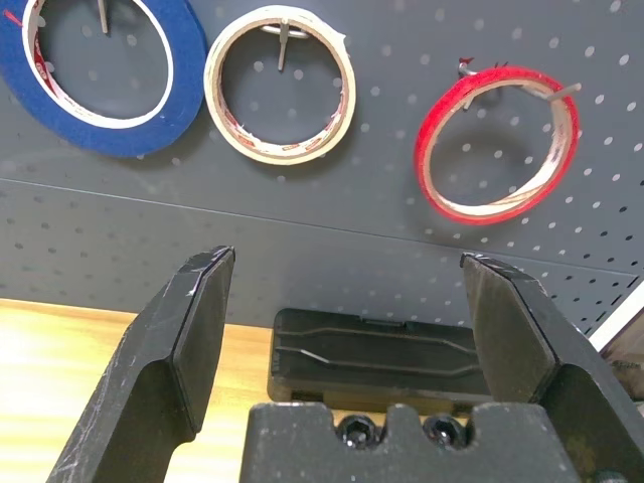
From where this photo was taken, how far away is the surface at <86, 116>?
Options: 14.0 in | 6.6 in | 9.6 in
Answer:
9.6 in
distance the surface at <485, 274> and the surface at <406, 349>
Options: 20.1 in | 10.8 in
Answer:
10.8 in
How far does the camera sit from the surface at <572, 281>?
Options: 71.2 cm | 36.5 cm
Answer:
36.5 cm
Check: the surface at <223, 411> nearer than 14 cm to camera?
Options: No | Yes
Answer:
No
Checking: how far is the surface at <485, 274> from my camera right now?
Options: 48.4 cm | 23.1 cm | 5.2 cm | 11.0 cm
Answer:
11.0 cm
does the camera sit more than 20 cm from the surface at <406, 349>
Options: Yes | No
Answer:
Yes
